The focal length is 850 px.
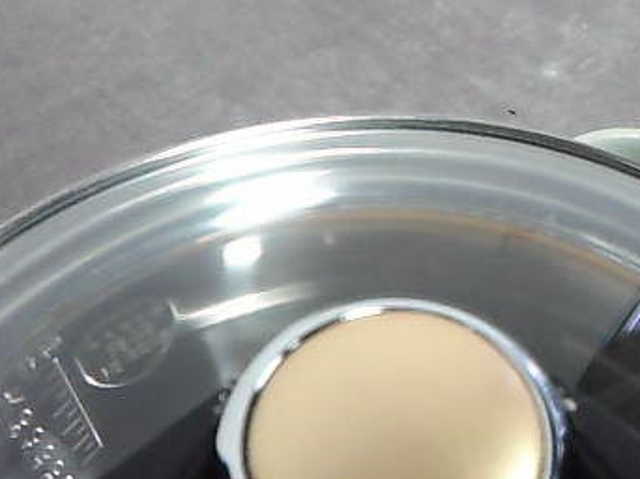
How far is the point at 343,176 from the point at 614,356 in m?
0.06

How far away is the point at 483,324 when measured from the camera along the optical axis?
0.341 ft

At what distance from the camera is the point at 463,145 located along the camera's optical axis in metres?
0.18

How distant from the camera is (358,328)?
0.11m

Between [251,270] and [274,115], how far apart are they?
0.899ft

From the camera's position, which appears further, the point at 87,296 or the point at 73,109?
the point at 73,109

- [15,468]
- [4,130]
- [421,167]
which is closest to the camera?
[15,468]

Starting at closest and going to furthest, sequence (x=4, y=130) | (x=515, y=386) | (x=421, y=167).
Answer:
(x=515, y=386)
(x=421, y=167)
(x=4, y=130)

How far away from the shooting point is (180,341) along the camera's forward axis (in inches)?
6.47

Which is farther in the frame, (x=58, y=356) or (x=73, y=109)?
(x=73, y=109)

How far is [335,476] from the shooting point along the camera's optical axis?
0.10m

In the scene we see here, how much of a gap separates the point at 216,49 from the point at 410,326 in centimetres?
38.7

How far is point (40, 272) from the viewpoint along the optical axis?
166 millimetres

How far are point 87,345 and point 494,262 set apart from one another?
7.9cm

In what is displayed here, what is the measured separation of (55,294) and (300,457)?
0.271ft

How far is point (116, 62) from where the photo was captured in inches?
18.42

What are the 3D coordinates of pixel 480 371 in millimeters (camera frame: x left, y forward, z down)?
(-19, 102, 16)

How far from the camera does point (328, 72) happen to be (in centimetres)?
45.3

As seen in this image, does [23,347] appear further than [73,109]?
No

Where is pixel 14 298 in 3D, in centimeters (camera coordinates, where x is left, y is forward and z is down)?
(5.6, 16.3, 1.1)

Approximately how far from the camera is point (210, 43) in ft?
1.55

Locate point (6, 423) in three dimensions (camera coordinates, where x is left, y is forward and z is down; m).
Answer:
(0.055, 0.155, 0.032)

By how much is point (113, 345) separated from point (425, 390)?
0.08 metres
